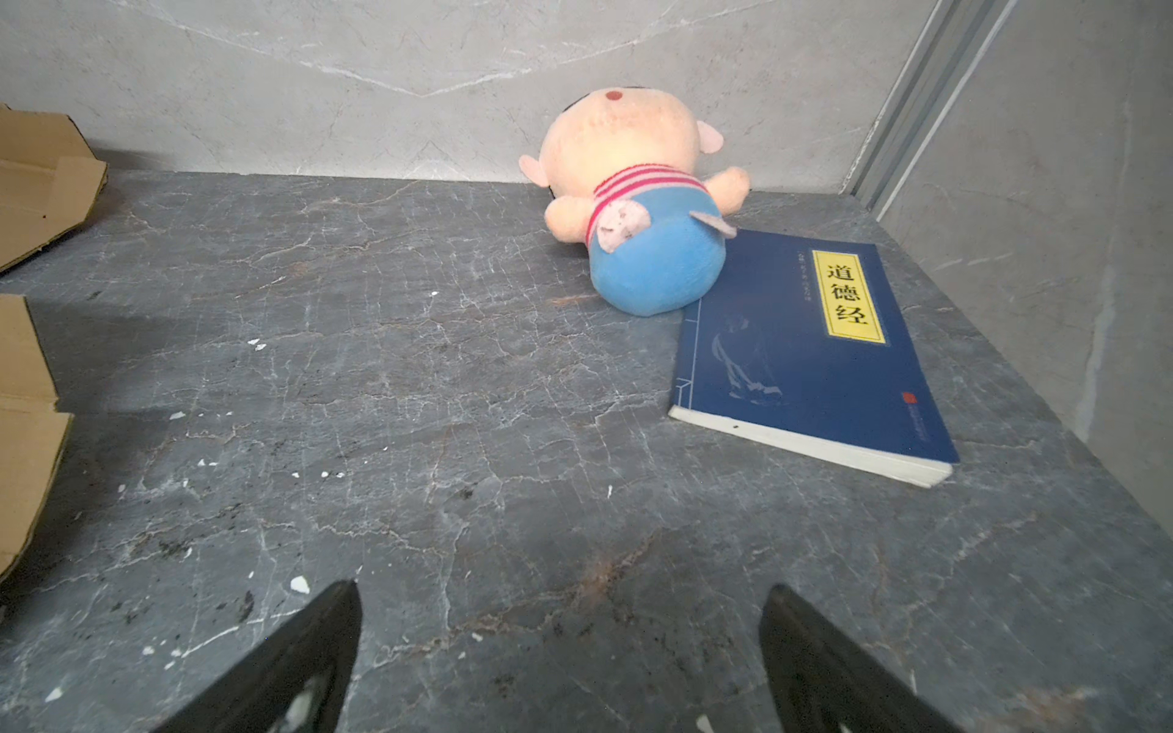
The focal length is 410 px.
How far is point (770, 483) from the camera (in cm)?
19.9
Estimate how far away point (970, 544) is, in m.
0.183
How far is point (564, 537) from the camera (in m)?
0.180
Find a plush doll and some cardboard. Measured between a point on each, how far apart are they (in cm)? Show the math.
Plush doll: pixel (625, 143), depth ≈ 26.0 cm
Cardboard: pixel (75, 174), depth ≈ 32.3 cm
Difference in the image plane ≈ 42.2 cm
Depth difference = 32.3 − 26.0 = 6.3 cm
Straight-line distance = √(difference in the image plane² + depth difference²) = √(42.2² + 6.3²) = 42.7 cm
